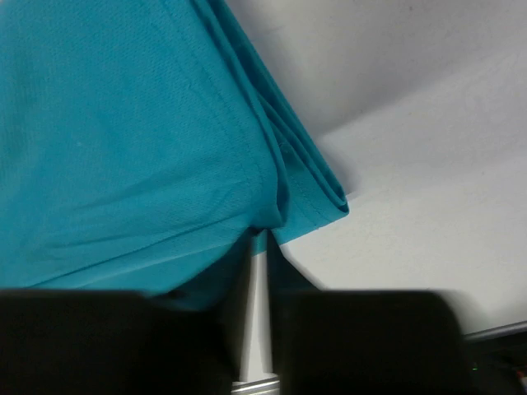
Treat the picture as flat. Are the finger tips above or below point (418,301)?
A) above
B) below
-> A)
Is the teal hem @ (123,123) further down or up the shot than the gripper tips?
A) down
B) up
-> B)
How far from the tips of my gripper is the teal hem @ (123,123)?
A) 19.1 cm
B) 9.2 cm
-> B)
